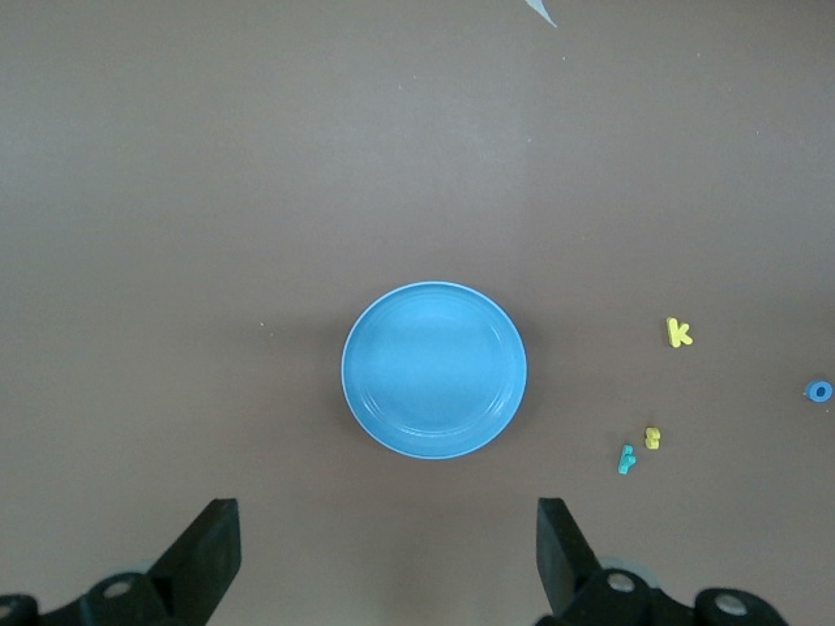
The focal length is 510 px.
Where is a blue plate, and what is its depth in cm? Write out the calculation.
Location: (433, 357)
Opposite edges: (342, 370), (526, 370)
Size in the image = 526 - 342 = 184 px
Real size ≈ 19.6 cm
Distance from the camera = focal length × real size / size in the image = 510 × 19.6 / 184 = 54.3 cm
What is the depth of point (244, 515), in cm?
60.0
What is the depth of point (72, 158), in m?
0.522
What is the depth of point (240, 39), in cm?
49.8
